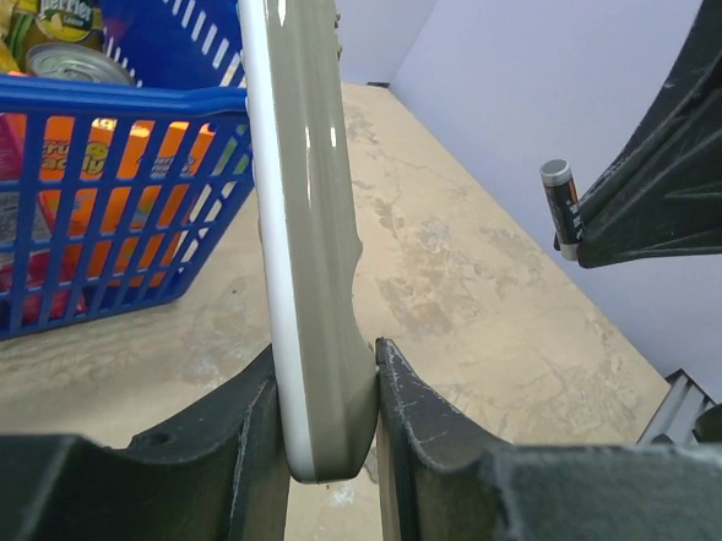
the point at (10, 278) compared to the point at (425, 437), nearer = point at (425, 437)
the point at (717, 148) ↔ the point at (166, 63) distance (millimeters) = 346
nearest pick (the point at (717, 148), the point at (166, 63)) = point at (717, 148)
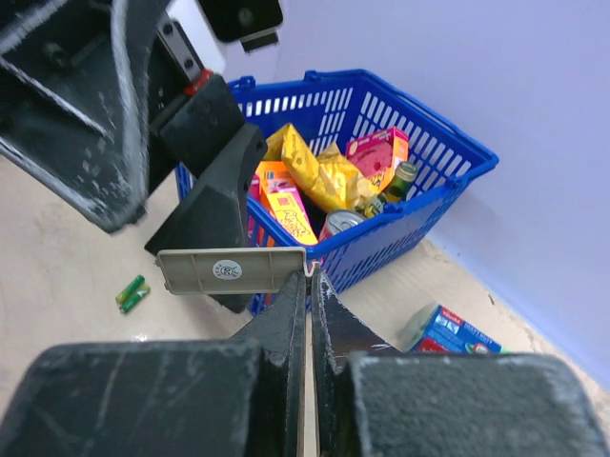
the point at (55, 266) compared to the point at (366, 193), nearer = point at (55, 266)
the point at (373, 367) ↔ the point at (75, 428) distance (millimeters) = 25
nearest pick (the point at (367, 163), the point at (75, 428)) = point at (75, 428)
